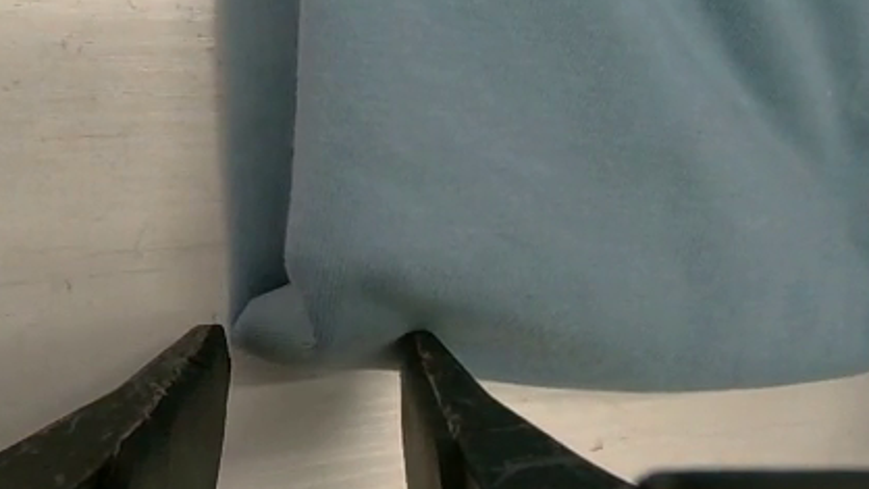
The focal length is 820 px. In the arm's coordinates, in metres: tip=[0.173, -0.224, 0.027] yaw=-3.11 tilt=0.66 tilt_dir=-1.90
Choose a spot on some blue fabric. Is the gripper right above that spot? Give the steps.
Blue fabric: at (620, 53)
Spot straight below the gripper: (306, 342)
Error right in the image ≈ 0.059 m
Error up in the image ≈ 0.052 m
Image right, in the arm's axes = (cos(yaw), sin(yaw)) = (cos(-3.11), sin(-3.11)) = (-1.000, -0.032)
Image up, in the arm's axes = (-sin(yaw), cos(yaw)) = (0.032, -1.000)
Move = error right × image right + error up × image up = 0.059 × (-1.000, -0.032) + 0.052 × (0.032, -1.000) = (-0.057, -0.054) m
Target = tip + move = (0.173, -0.224) + (-0.057, -0.054) = (0.116, -0.278) m
Distance to move = √((-0.057)² + (-0.054)²) = 0.079 m
Lined up (within 0.02 m)? 0.079 ≥ 0.02, so no
